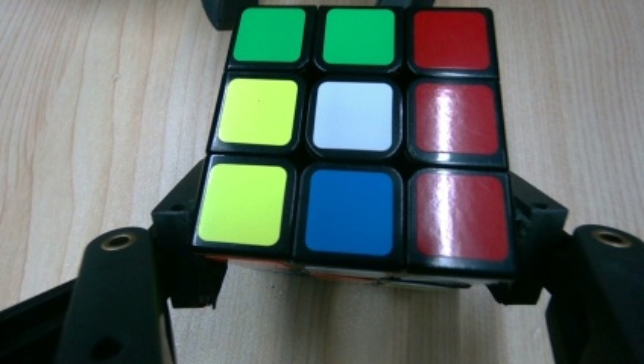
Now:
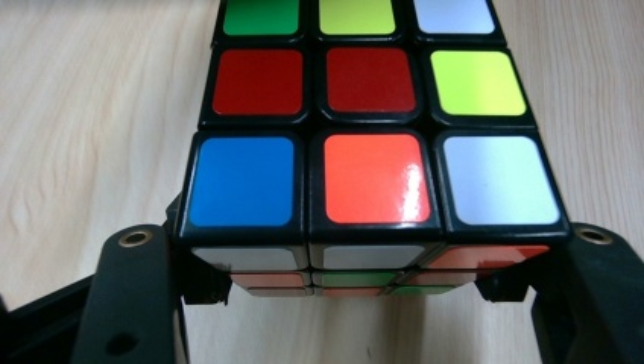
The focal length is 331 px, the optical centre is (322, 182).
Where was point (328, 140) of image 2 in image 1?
[315, 174]
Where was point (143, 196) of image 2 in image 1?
[93, 221]
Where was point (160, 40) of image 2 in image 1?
[102, 26]
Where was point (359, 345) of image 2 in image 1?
out of view
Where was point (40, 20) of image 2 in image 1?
out of view
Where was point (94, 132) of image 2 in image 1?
[30, 144]
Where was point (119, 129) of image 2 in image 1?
[60, 138]
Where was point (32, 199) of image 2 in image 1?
out of view
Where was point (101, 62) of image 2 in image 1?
[30, 57]
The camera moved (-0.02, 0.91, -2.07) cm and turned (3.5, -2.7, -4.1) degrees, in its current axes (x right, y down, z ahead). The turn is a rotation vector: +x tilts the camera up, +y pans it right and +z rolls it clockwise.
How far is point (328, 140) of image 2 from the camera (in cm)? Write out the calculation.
In image 1: (315, 174)
Lens distortion: small
With the camera's turn undone = (315, 174) rotated by (-3.5, 2.7, 4.1) degrees = (330, 194)
Parallax in y = 194 - 140 = 54 px
Pixels from centre = 194 - 182 = 12 px
Depth = (focal length · move down - pixels from centre · move ahead) / parallax = (331 · 0.91 - 12 · (-2.07)) / 54 = (301.21 - (-24.84)) / 54 = 326.05 / 54 = 6.0 cm
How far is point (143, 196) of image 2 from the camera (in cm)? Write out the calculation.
In image 1: (93, 221)
Lens distortion: small
With the camera's turn undone = (93, 221) rotated by (-3.5, 2.7, 4.1) degrees = (111, 225)
Parallax in x = 111 - 143 = -32 px
Pixels from centre = 111 - 322 = -211 px
Depth = (focal length · move right - pixels from centre · move ahead) / parallax = (331 · (-0.02) - (-211) · (-2.07)) / (-32) = (-6.62 - 436.77) / (-32) = -443.39 / (-32) = 13.9 cm
